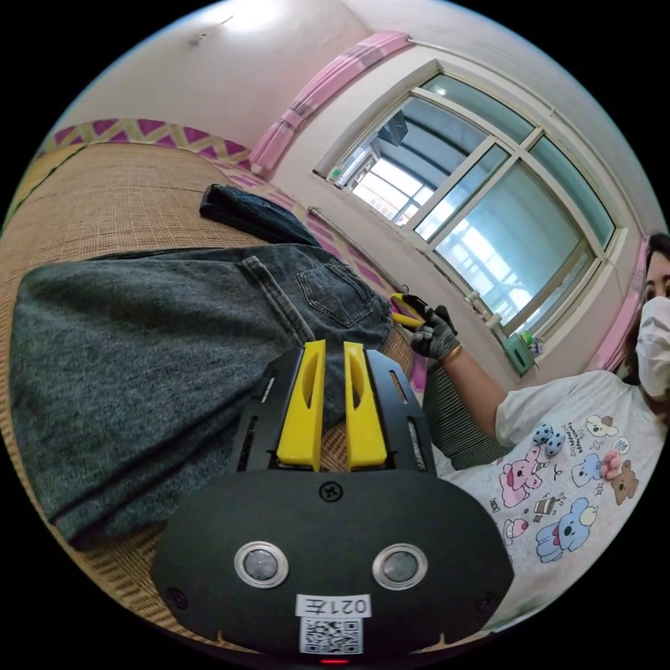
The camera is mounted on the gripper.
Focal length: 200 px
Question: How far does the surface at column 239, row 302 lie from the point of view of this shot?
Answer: 8.2 in.

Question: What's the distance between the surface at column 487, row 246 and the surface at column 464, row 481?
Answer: 54.4 in.

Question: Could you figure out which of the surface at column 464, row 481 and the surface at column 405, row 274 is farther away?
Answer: The surface at column 405, row 274.

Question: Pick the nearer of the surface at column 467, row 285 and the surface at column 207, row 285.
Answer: The surface at column 207, row 285.

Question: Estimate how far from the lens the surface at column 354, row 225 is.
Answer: 45.4 in.

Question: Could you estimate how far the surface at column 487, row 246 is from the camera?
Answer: 39.7 in.

